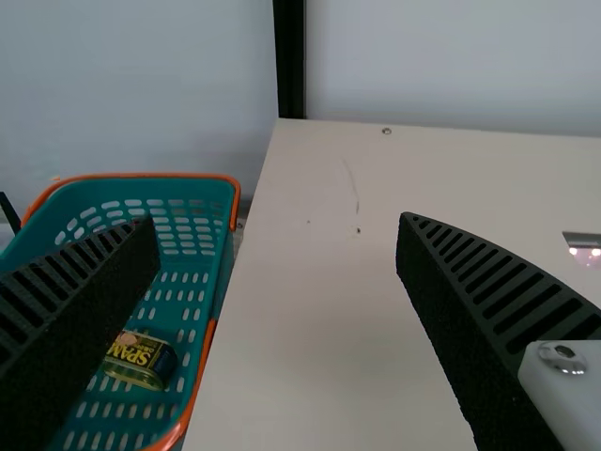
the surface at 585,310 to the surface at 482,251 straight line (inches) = 1.1
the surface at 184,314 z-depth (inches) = 23.4
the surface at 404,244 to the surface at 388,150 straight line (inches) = 16.4
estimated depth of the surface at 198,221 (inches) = 23.7
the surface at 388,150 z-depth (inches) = 20.3
